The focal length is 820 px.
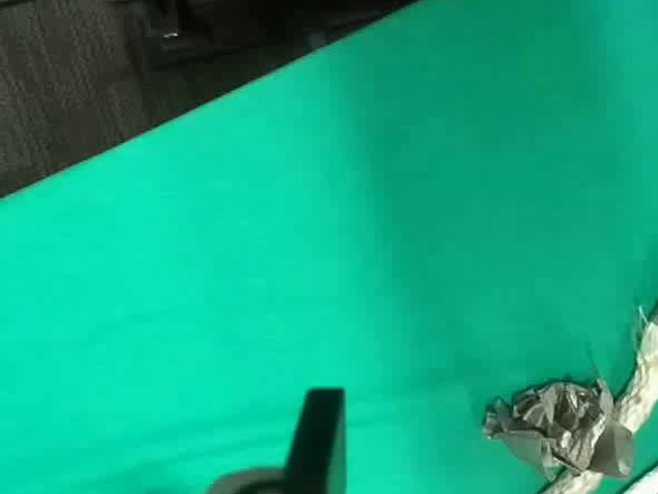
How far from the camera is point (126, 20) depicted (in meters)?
1.350

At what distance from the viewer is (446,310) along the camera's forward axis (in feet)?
1.550

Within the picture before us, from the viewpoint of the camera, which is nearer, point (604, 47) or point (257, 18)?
point (604, 47)

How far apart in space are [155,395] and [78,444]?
0.054m

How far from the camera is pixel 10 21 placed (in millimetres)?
1355

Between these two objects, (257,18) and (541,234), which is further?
(257,18)

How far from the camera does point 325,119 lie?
468mm

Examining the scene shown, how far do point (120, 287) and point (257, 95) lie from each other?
5.26 inches

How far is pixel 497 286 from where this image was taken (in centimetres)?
47.1

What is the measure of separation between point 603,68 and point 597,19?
0.089 feet

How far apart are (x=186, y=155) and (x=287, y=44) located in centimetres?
83.3

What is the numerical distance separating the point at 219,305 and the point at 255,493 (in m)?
0.367

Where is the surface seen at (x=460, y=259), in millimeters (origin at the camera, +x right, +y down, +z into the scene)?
(77, 7, 470)

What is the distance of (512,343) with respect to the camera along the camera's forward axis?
1.550ft

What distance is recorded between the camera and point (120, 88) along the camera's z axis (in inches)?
53.41

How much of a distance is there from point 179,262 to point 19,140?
996mm

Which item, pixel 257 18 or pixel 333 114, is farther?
pixel 257 18

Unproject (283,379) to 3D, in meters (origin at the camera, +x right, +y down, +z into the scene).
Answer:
(-0.026, 0.078, 0.479)

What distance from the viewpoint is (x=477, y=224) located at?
468 mm

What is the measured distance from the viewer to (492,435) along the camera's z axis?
1.537 ft

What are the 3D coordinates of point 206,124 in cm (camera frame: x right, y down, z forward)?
(-6.7, -6.7, 47.0)
